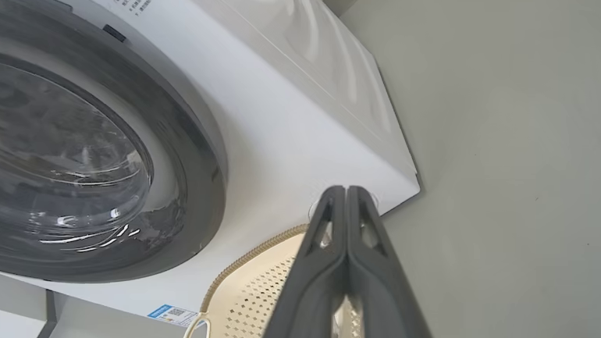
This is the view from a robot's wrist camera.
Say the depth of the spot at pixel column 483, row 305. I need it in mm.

The camera is separated from the spot at pixel column 483, row 305 by 425 mm.

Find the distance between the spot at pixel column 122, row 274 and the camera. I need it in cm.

The camera is separated from the spot at pixel column 122, row 274 by 58.9 cm.

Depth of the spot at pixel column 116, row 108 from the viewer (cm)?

In camera coordinates, the spot at pixel column 116, row 108 has a depth of 37.0 cm.

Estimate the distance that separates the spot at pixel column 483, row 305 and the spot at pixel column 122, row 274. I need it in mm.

Measured point to point, the spot at pixel column 483, row 305 and the spot at pixel column 122, row 274 are 488 mm apart.

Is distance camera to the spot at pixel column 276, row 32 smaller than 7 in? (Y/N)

N

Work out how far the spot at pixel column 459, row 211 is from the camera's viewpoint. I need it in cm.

The spot at pixel column 459, row 211 appears at a camera distance of 50.3 cm.

